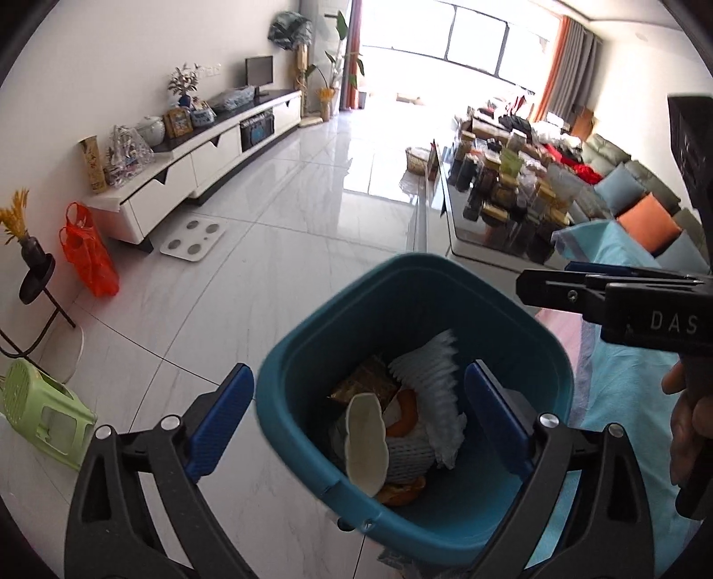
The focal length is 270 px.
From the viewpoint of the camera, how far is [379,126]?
2727 mm

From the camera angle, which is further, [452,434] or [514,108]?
[514,108]

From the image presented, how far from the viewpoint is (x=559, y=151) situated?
1886 millimetres

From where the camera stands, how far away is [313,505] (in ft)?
1.77

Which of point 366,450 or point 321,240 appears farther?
point 321,240

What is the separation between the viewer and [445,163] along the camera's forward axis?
116.6 centimetres

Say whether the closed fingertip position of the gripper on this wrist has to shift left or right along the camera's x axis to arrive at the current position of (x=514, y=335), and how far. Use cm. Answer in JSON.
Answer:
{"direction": "right", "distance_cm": 13.2}

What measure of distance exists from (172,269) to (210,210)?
472mm

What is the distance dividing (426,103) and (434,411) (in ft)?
16.70

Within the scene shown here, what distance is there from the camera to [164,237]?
116.0 centimetres

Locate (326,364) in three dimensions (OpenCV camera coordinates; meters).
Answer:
(-0.026, 0.062, 0.214)

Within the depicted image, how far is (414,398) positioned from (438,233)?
86.1 cm

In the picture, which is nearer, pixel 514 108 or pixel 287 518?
pixel 287 518

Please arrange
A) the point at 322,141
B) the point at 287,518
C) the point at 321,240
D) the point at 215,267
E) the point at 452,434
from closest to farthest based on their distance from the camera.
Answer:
the point at 452,434
the point at 287,518
the point at 215,267
the point at 321,240
the point at 322,141

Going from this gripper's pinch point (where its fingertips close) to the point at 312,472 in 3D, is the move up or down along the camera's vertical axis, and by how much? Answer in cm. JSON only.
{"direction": "down", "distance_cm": 4.8}

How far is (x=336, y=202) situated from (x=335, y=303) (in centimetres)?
143.4

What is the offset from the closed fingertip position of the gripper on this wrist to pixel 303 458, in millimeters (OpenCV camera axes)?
(-25, 42, -26)

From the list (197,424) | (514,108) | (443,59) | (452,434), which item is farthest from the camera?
(443,59)

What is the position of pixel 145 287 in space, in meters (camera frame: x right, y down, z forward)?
(-0.947, -0.002, 0.943)

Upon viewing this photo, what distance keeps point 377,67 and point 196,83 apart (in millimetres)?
3742

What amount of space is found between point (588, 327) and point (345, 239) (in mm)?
1158

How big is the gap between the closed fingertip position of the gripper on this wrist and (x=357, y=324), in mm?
84

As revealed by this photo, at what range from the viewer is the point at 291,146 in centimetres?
206.7

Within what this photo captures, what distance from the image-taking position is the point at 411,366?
27.6cm

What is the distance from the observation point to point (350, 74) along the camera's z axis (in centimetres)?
261.1

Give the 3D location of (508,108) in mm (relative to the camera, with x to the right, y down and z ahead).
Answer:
(1992, -2399, 2659)

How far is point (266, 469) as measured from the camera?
1.943ft
